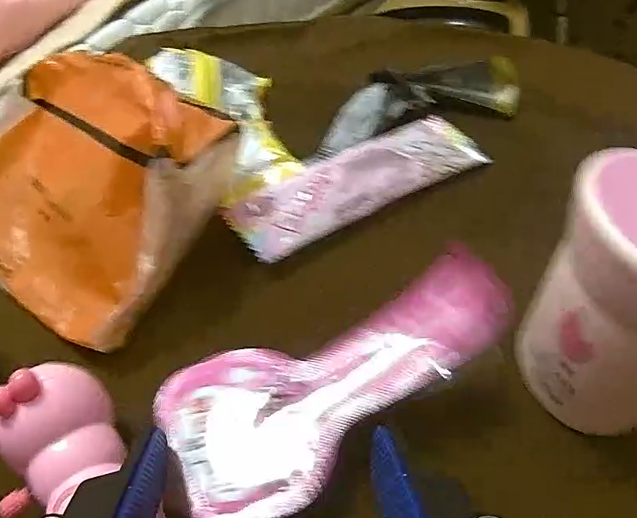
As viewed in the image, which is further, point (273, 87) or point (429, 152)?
point (273, 87)

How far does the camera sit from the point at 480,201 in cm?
19.4

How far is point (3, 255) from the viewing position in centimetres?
19.2

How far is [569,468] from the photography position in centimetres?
11.8

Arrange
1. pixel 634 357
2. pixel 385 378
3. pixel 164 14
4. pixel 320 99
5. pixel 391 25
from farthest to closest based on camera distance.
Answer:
pixel 164 14
pixel 391 25
pixel 320 99
pixel 385 378
pixel 634 357

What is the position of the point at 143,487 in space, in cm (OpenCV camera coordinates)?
(-3.6, 4.7, 8.8)

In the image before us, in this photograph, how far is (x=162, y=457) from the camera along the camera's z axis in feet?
0.34

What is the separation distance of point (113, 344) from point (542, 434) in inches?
5.65

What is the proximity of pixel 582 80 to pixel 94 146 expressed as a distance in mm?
261

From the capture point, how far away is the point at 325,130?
23.4 cm

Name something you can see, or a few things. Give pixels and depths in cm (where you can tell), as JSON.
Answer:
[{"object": "dark wrapper", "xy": [426, 95], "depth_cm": 23.7}, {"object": "yellow wrapper", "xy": [222, 98]}, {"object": "orange plastic bag", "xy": [88, 200], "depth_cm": 16.9}, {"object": "purple wrapper", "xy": [355, 184], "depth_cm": 19.2}, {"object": "pink spoon-shaped wrapper", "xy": [316, 397], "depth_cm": 12.1}]

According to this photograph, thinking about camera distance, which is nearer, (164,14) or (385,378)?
(385,378)

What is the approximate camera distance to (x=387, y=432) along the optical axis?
109 millimetres

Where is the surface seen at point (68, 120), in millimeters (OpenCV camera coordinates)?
(-111, -66, 195)

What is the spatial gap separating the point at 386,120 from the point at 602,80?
14.9 cm

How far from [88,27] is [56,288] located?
0.52 meters

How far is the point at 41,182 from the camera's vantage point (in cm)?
19.5

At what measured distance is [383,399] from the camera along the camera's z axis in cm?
12.0
